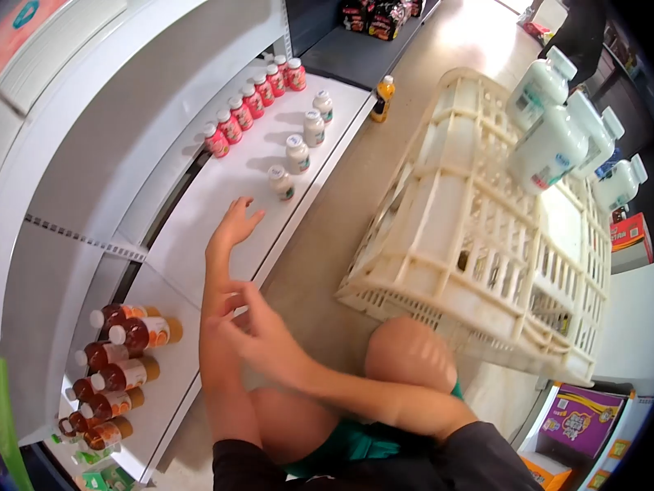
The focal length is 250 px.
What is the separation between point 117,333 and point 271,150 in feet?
2.077

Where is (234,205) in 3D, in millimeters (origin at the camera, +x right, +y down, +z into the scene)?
(-189, -82, 492)

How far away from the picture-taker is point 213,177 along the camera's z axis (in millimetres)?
694

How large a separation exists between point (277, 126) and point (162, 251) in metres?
0.526

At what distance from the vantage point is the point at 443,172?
212mm

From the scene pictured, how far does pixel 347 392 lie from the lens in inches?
9.06

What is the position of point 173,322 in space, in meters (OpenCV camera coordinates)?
(-0.402, 0.209, 0.558)

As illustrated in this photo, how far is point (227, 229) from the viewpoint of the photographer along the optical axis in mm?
434

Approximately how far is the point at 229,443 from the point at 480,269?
36.4 centimetres

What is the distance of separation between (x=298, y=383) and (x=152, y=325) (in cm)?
44.7

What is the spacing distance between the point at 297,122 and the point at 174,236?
514mm

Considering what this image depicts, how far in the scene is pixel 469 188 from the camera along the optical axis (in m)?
0.194

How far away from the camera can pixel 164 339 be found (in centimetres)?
49.2

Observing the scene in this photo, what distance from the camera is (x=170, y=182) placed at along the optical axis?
0.693 m

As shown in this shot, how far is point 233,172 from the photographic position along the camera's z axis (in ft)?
2.271

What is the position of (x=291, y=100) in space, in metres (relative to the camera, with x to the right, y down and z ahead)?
(-0.115, -0.508, 0.771)

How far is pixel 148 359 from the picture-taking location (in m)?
0.522

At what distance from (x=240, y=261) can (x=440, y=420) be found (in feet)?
1.887
